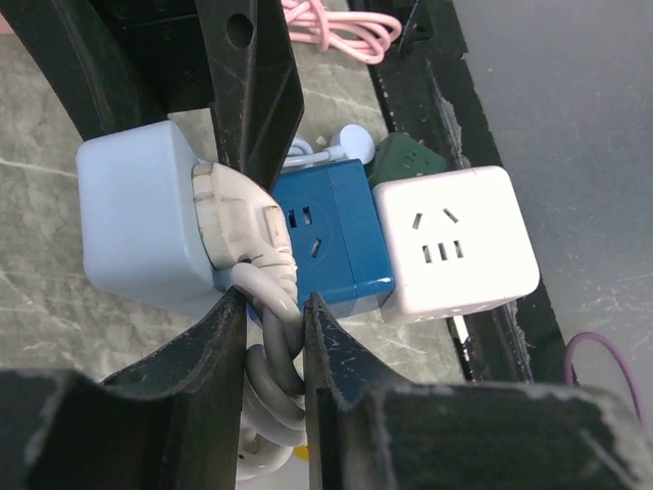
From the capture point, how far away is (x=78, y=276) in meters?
0.308

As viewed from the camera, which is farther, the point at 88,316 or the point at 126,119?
the point at 88,316

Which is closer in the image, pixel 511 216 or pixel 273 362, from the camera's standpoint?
pixel 273 362

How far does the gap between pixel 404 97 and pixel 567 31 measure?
0.930 feet

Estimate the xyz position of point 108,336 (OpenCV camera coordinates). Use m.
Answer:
(-0.158, 0.066, 0.308)

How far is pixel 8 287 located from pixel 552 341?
480 mm

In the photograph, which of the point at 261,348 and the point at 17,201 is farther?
the point at 17,201

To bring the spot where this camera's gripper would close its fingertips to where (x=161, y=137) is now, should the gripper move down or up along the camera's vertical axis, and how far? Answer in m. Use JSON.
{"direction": "up", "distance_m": 0.047}

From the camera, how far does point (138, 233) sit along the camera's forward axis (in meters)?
0.108

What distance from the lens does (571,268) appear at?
19.19 inches

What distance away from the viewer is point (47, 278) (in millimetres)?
301

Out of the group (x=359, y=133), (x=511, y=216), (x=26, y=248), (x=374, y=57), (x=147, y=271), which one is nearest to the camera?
(x=147, y=271)

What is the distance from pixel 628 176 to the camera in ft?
1.831

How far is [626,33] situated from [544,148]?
0.875ft

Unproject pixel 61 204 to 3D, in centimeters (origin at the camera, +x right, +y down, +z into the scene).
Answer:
(-19.7, -3.0, 31.4)

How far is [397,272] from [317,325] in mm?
72

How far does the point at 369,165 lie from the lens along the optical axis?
1.242 feet

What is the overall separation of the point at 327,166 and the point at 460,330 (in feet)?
0.970

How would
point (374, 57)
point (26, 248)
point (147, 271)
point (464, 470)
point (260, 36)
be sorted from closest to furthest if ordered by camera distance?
point (464, 470)
point (147, 271)
point (260, 36)
point (26, 248)
point (374, 57)

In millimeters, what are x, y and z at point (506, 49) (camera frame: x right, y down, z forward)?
(208, -227, 524)

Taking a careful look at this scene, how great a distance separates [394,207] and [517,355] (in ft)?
1.074

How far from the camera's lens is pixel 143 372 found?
7.8cm

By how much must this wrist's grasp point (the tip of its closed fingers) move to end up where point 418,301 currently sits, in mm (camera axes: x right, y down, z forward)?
(52, 4, 27)

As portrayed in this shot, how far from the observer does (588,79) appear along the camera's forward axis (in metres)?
0.570

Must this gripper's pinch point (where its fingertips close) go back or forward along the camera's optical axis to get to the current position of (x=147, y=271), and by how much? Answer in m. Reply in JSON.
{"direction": "back", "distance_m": 0.040}

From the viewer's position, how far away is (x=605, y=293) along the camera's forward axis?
499 millimetres

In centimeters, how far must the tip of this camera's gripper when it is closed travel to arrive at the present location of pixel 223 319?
3.8
